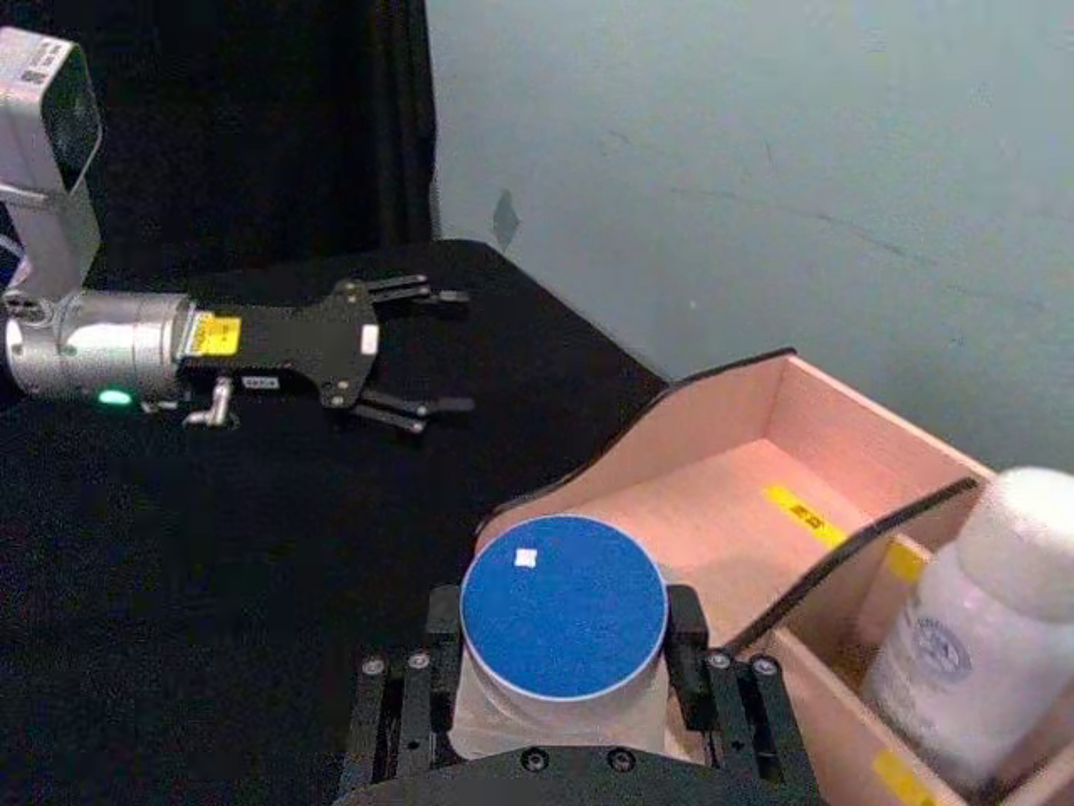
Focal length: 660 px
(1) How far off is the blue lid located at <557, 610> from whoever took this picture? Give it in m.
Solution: 0.147
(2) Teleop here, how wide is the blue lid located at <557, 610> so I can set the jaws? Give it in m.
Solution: 0.046
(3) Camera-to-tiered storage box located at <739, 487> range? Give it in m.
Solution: 0.342
